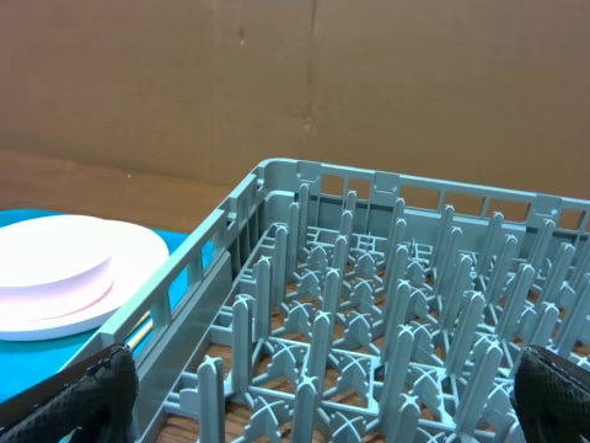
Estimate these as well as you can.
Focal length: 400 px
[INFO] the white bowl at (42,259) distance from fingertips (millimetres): 339
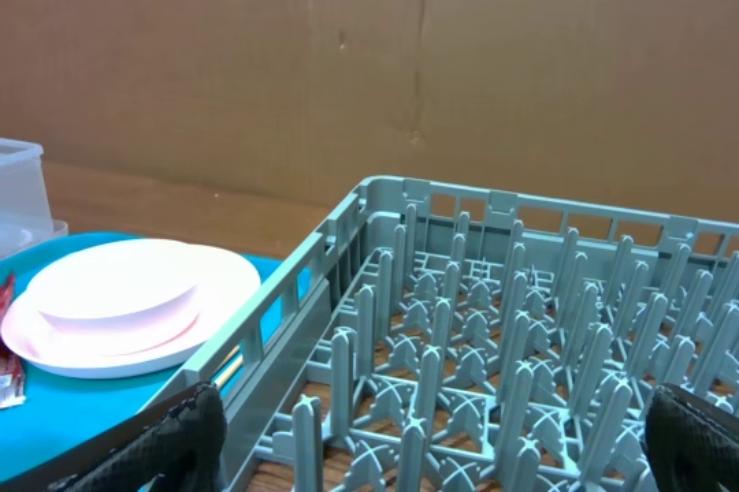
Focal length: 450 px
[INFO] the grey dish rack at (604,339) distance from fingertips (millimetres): 215
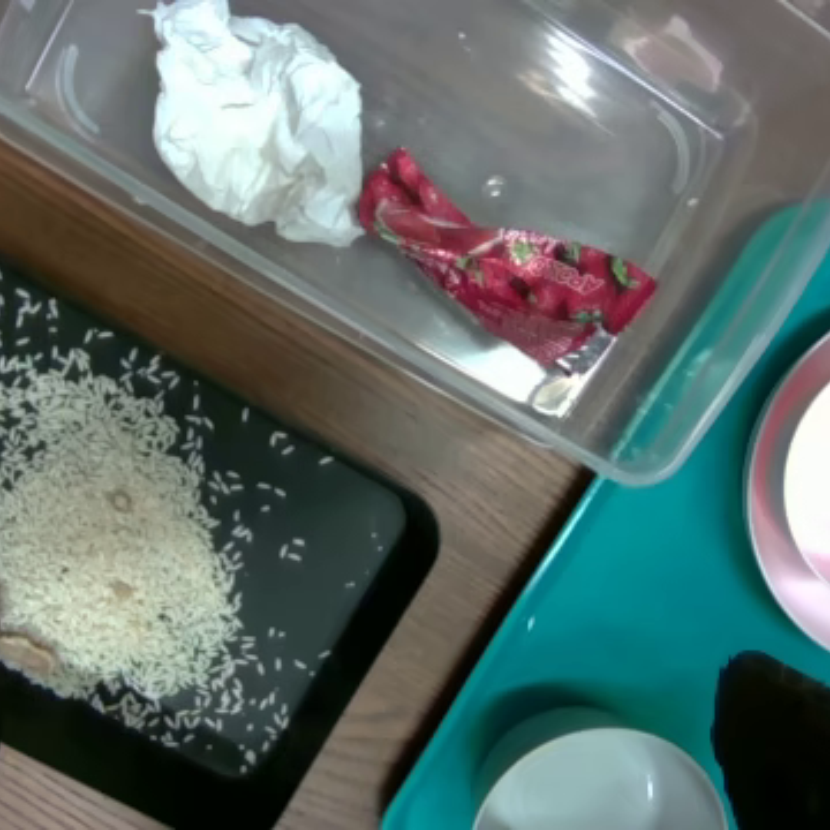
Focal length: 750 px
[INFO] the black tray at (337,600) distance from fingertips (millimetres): 276
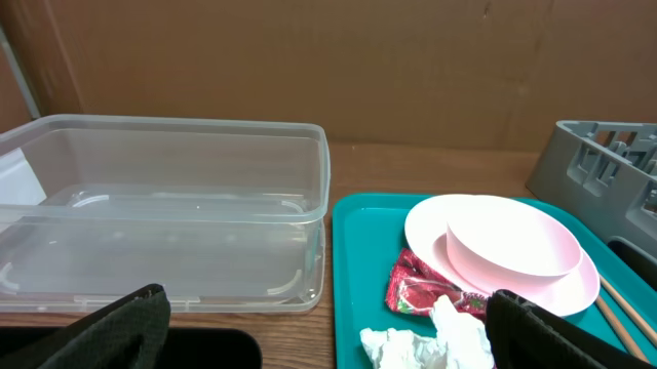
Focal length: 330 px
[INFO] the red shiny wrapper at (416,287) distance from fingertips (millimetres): 221
